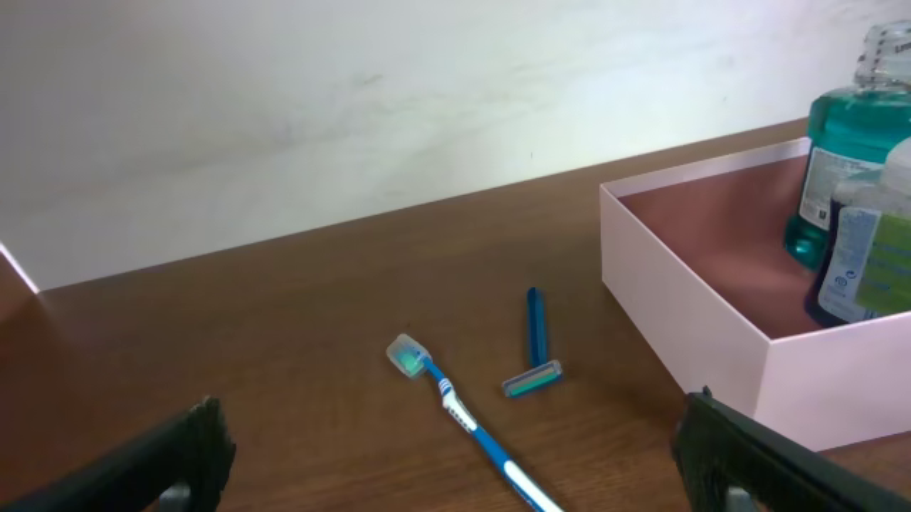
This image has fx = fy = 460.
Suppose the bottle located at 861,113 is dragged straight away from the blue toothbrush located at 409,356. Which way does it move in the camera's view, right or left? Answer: right
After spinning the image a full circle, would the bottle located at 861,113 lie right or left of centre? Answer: right
